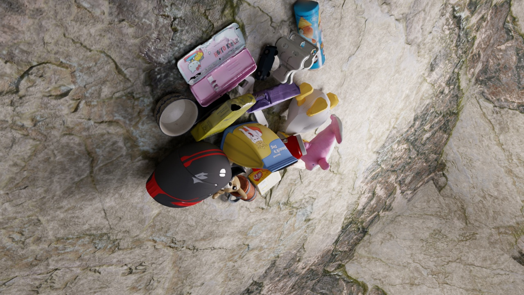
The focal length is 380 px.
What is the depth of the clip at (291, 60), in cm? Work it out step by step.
Endpoints: (306, 39), (275, 79)
True span ≈ 15.1 cm
Span in pixels = √((306 − 275)² + (79 − 39)²) = 51 px
Depth = focal length × true span / span in pixels = 380 × 15.1 / 51 = 112.5 cm
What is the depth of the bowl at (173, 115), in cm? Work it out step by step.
Endpoints: (154, 114), (198, 114)
True span ≈ 11.6 cm
Span in pixels = 198 − 154 = 44 px
Depth = focal length × true span / span in pixels = 380 × 11.6 / 44 = 100.2 cm
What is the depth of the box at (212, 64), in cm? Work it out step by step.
Endpoints: (185, 80), (244, 40)
True span ≈ 19.4 cm
Span in pixels = √((244 − 185)² + (80 − 40)²) = 71 px
Depth = focal length × true span / span in pixels = 380 × 19.4 / 71 = 103.8 cm
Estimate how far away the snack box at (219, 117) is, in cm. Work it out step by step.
Endpoints: (194, 139), (252, 94)
True span ≈ 20.7 cm
Span in pixels = √((252 − 194)² + (139 − 94)²) = 73 px
Depth = focal length × true span / span in pixels = 380 × 20.7 / 73 = 107.8 cm
